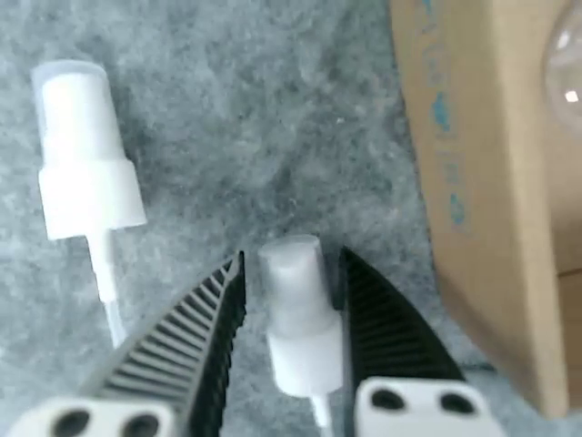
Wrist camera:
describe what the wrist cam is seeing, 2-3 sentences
Two white plastic spray or pump tops with thin tubes lie on a mottled grey surface. The black ribbed gripper fingers are on either side of the one at the bottom centre, and the other lies to the left. An open cardboard box with blue marks on its side is at the right edge, with something clear and rounded partly visible in it.

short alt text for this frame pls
Gripper around a white pump top beside a cardboard box

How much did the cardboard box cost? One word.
Unknown

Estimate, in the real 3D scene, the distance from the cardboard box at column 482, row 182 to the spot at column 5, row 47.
13.4 cm.

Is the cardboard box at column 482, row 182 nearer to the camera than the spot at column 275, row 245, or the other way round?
The cardboard box at column 482, row 182.

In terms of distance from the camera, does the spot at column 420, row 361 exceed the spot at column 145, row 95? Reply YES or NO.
NO.

